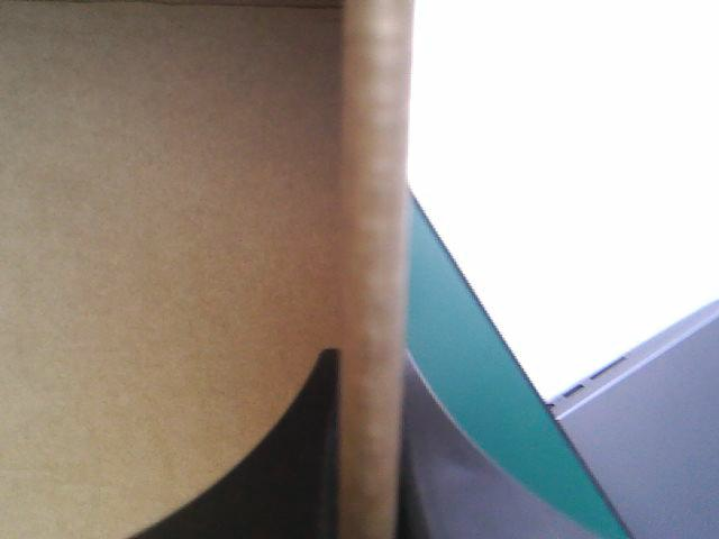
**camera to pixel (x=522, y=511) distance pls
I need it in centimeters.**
6.5 centimeters

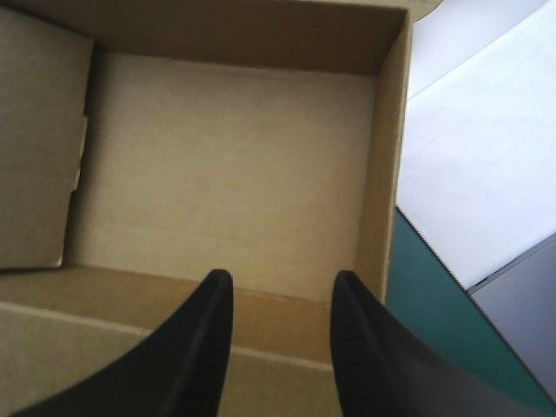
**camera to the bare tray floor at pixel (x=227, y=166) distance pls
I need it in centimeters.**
33.5 centimeters

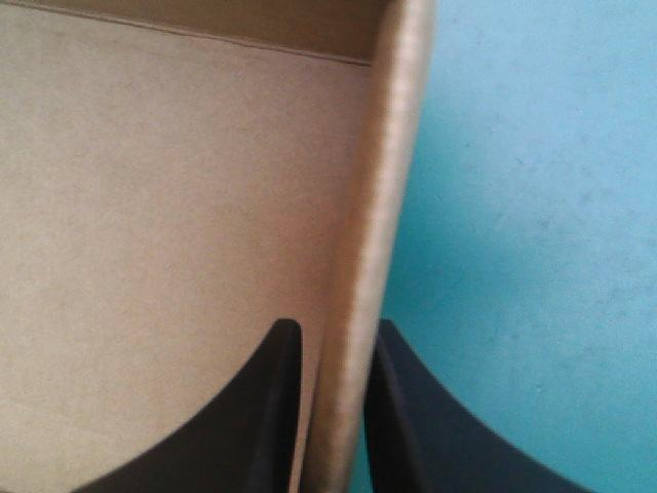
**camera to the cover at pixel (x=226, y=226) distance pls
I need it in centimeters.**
15.4 centimeters

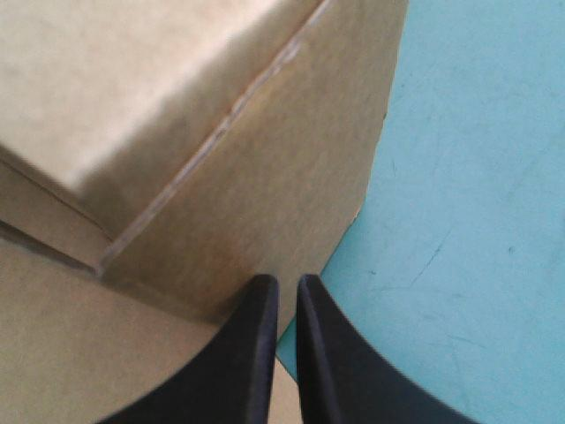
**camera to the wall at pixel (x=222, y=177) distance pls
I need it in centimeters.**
8.0 centimeters

